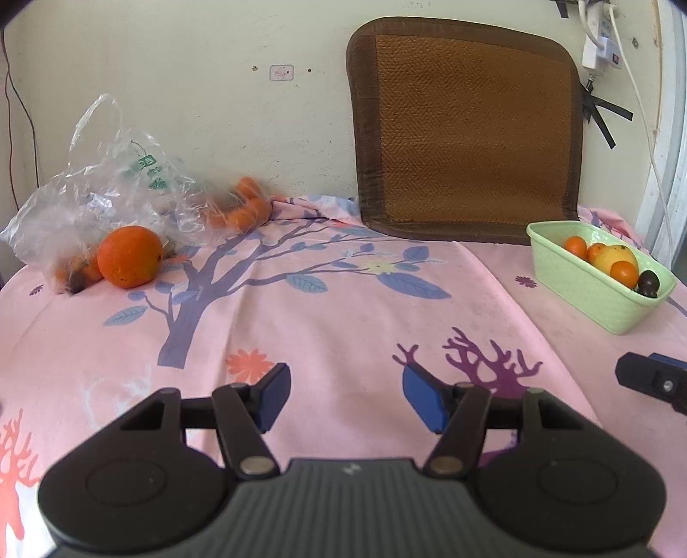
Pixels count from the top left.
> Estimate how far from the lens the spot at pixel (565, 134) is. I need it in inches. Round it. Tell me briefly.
Close to 15 inches.
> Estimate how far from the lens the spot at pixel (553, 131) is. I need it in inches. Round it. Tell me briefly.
Close to 15 inches.
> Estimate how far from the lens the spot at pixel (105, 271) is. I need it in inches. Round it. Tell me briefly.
Close to 10 inches.
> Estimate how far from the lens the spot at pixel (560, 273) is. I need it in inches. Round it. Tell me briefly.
Close to 11 inches.
